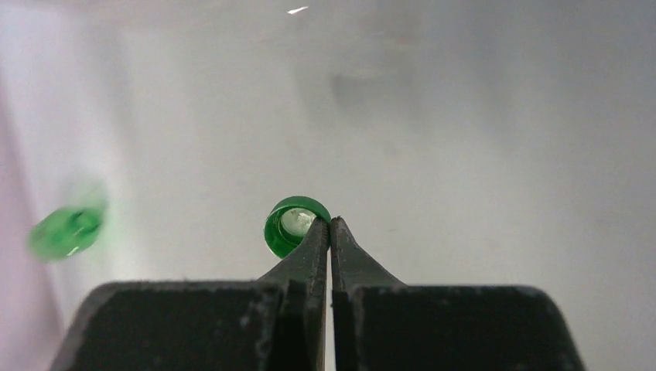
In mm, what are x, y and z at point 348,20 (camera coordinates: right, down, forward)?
(10, -98, 197)

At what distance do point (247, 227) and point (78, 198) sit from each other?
360 millimetres

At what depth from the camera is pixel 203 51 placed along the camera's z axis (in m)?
0.276

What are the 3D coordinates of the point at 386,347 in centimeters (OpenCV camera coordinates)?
(0.5, 1.5, 3.1)

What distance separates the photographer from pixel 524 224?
0.520ft

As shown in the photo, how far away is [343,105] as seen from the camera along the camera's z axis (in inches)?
8.13

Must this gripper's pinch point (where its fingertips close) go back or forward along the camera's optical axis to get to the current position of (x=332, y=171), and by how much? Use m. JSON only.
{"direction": "forward", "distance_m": 0.068}

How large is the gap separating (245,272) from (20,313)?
0.630 metres

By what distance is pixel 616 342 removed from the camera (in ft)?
0.475

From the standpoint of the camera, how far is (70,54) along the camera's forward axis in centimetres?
43.2

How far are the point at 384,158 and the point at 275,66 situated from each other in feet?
0.344

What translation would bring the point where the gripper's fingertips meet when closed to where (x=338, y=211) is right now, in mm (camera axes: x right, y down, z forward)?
(6, -1, 70)

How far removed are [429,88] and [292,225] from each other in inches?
3.98

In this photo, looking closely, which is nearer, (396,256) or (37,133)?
(396,256)

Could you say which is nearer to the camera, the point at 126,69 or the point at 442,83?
the point at 442,83

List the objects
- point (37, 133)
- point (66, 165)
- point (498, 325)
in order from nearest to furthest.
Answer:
1. point (498, 325)
2. point (66, 165)
3. point (37, 133)

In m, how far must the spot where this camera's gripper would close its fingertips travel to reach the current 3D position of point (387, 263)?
0.072

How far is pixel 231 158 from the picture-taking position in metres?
0.273

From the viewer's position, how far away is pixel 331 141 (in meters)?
0.215

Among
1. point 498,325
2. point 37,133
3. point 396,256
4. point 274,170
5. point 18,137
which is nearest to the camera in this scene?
point 498,325

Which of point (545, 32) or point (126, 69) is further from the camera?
point (126, 69)

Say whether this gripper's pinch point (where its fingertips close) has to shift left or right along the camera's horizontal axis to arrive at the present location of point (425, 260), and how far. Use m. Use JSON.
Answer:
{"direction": "right", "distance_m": 0.054}

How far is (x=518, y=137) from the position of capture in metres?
0.155

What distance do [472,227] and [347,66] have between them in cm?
11.7

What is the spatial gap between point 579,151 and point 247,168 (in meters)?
0.212

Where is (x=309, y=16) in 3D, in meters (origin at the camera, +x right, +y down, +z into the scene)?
(-0.013, -0.108, 0.212)

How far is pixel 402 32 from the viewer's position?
179 mm
